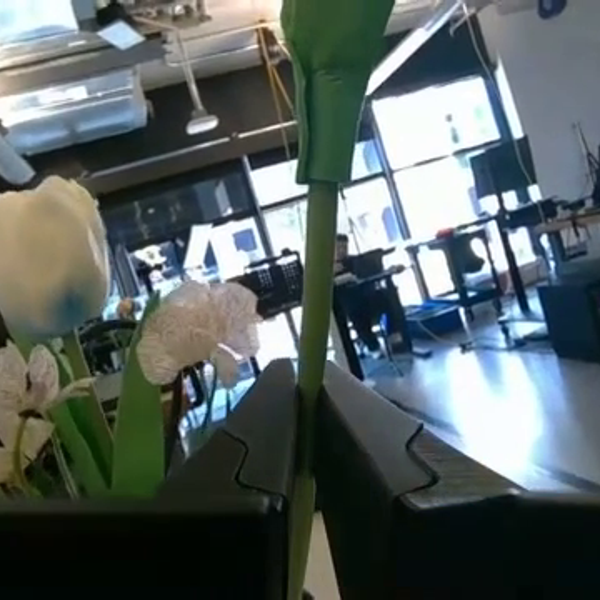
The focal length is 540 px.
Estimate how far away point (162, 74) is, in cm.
457.1
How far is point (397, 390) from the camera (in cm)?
376.0
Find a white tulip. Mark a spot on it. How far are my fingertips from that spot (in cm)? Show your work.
Where the fingertips would meet: at (313, 387), depth ≈ 10.9 cm
White tulip: at (49, 249), depth ≈ 15.6 cm
Forward = object depth − fingertip depth = 15.6 − 10.9 = 4.7 cm
Right of the fingertips ≈ -7.2 cm
Down from the fingertips ≈ -3.2 cm
Distance = √(forward² + right² + down²) = √(4.7² + (-7.2)² + (-3.2)²) = 9.2 cm
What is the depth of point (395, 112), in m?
5.000
